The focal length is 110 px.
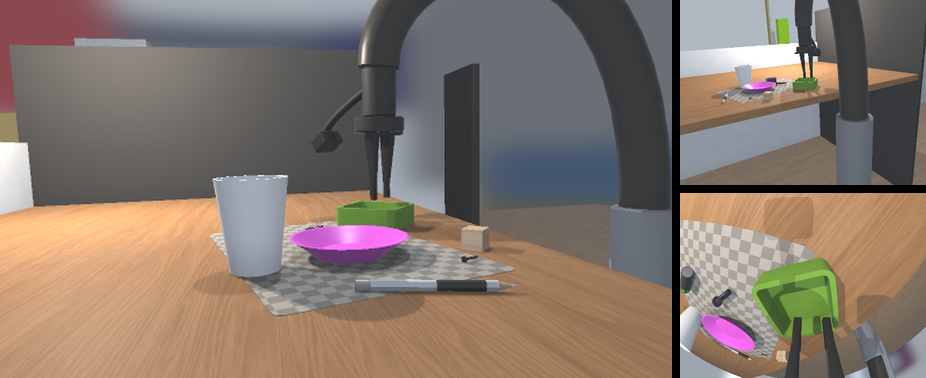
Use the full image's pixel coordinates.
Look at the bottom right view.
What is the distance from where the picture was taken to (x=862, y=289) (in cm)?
16.0

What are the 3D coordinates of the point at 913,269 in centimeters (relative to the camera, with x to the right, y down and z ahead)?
(20.2, -3.0, 13.7)

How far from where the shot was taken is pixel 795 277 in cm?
11.1

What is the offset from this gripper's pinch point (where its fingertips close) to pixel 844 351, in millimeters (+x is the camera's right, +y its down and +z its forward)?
(805, 1248, 1747)

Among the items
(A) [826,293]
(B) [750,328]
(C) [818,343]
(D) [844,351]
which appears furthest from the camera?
(D) [844,351]

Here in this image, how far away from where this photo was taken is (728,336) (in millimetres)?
236

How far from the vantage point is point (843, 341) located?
1634 mm

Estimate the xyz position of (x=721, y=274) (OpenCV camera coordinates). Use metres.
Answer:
(-0.126, -0.017, 0.143)

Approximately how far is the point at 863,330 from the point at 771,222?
19.62 inches

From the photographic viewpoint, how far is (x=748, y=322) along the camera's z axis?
203 millimetres

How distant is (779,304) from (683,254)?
203 mm

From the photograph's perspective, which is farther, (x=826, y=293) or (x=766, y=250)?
(x=826, y=293)

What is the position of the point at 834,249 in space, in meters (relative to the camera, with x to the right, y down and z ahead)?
(0.037, -0.043, 0.127)

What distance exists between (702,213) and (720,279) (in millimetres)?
106

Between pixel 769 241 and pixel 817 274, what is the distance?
68 millimetres

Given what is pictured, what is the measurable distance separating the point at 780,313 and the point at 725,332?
18.4 centimetres

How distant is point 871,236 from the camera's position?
11.6 cm

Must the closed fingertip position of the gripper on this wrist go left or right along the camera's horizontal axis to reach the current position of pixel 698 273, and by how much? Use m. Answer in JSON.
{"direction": "left", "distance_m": 0.194}

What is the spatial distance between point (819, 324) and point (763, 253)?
0.437 feet

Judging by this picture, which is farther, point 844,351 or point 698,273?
point 844,351

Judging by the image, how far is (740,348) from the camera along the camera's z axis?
240 mm

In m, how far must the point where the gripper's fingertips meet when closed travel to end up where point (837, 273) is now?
0.068

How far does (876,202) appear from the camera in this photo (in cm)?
9.1

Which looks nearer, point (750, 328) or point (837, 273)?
point (837, 273)

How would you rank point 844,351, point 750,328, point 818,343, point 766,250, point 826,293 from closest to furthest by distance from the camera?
point 766,250 → point 826,293 → point 750,328 → point 818,343 → point 844,351

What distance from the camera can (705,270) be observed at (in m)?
0.137

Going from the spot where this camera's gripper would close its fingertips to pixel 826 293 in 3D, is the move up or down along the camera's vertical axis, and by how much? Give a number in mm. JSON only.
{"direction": "up", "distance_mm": 28}
